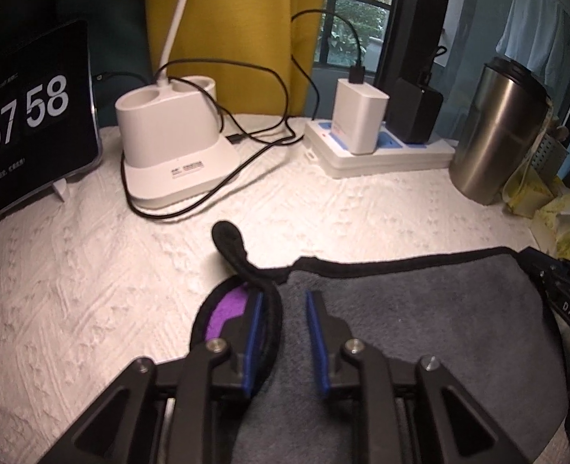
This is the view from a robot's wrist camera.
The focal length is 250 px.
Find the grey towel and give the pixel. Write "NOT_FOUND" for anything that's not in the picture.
(426, 320)
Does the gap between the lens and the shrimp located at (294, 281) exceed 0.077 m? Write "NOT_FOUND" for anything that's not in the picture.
NOT_FOUND
